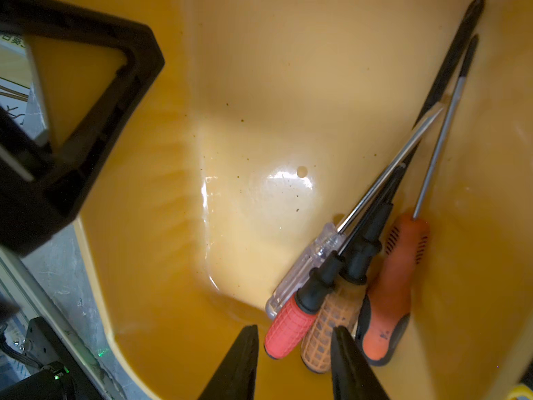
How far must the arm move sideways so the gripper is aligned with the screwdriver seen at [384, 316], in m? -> 0.051 m to the right
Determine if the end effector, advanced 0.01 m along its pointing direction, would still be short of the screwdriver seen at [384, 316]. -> yes
